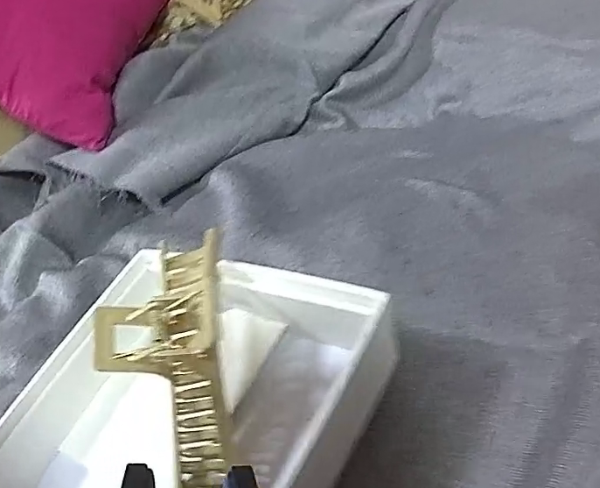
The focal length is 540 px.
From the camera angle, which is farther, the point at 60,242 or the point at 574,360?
the point at 60,242

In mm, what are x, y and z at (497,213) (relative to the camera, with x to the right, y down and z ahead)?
(121, -22, 314)

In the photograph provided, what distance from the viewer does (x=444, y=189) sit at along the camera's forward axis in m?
0.333

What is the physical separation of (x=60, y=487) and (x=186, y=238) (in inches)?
7.57

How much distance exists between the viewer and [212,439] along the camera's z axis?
195mm

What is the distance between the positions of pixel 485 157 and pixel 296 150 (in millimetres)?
148

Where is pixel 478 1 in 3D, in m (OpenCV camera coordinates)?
(0.188, -0.245, 0.482)

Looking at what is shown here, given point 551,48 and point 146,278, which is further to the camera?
point 551,48

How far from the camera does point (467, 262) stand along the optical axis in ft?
0.927

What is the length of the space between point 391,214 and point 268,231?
75 mm

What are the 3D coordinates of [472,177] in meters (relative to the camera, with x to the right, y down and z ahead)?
(0.118, -0.047, 0.352)

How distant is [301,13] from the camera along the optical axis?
49.8 cm

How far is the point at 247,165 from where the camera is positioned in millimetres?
417

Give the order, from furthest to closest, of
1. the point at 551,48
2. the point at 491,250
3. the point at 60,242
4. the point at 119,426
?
the point at 551,48
the point at 60,242
the point at 491,250
the point at 119,426

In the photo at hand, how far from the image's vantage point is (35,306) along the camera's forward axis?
0.335 meters

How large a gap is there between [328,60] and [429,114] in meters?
0.103

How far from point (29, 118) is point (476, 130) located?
0.365m

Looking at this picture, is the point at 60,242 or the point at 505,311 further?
the point at 60,242

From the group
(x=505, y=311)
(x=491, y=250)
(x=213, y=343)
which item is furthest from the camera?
(x=491, y=250)

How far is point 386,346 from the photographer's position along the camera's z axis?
0.697ft

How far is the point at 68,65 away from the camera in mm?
417

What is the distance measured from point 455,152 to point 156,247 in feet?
0.749

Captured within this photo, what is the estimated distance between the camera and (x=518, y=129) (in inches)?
16.20
